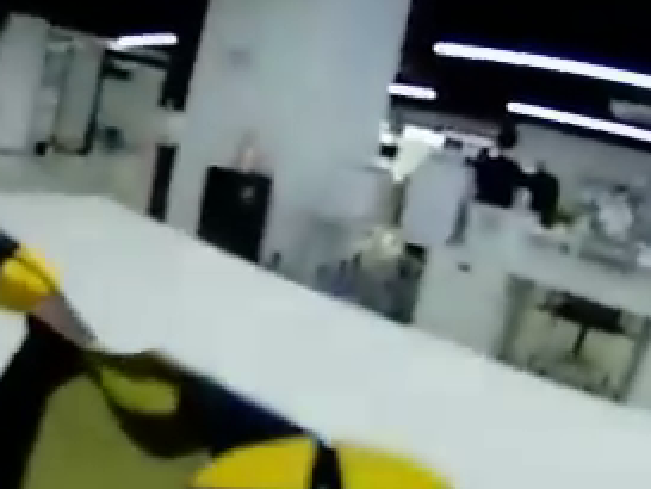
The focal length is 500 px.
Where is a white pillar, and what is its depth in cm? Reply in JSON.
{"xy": [301, 44], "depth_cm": 292.4}
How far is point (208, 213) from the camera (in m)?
2.90
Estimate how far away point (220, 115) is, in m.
3.18
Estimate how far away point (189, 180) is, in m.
3.27
